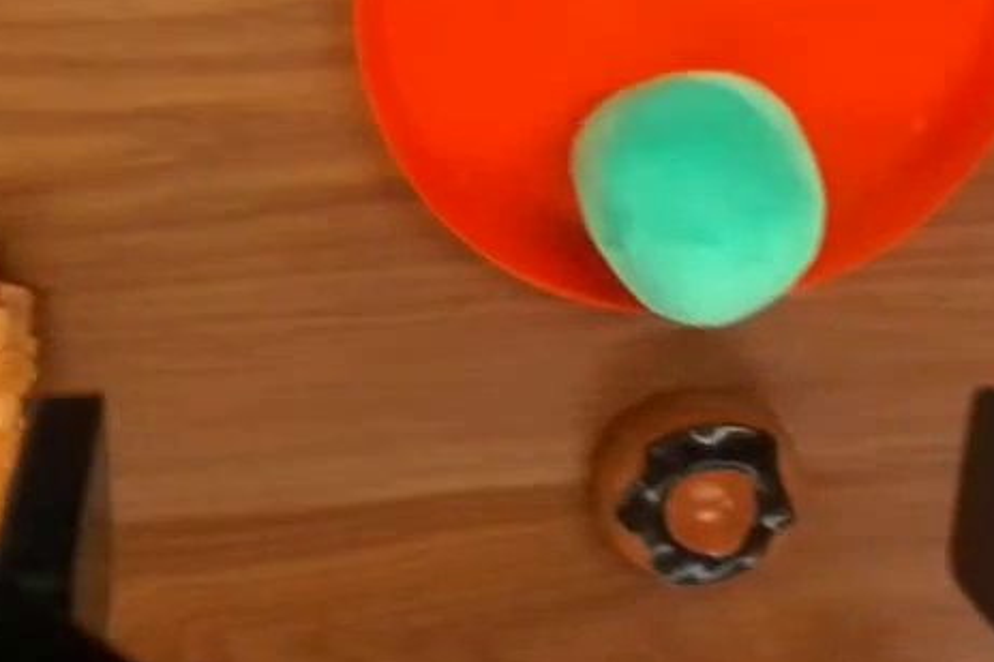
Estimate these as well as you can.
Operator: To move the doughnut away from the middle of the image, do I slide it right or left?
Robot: Right.
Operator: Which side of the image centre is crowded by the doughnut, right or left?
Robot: Right.
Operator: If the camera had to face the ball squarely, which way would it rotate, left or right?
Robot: Right.
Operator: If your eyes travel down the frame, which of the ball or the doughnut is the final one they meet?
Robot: The doughnut.
